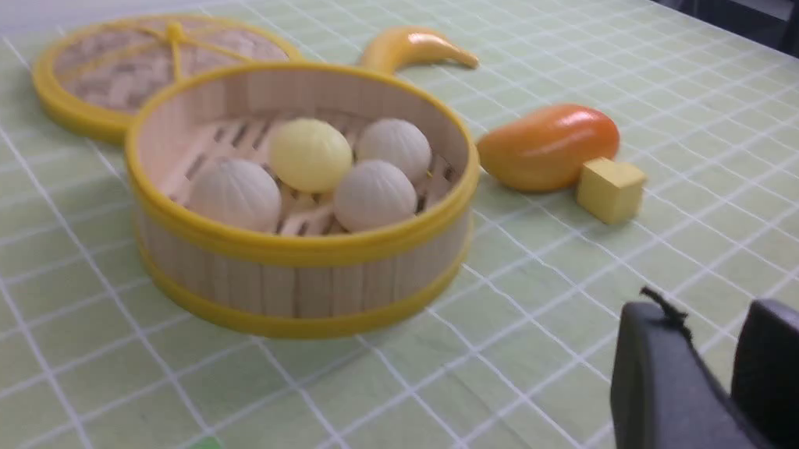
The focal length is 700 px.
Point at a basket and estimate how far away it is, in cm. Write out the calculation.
Location: (307, 282)
Edges: (136, 199), (470, 199)
Size in the image = 470 − 136 = 334 px
Physical size ≈ 19.0 cm
Distance from the camera = focal length × physical size ÷ size in the image = 700 × 19.0 ÷ 334 = 39.8 cm
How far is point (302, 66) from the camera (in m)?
0.54
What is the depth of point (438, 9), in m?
0.88
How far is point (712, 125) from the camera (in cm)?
69.4
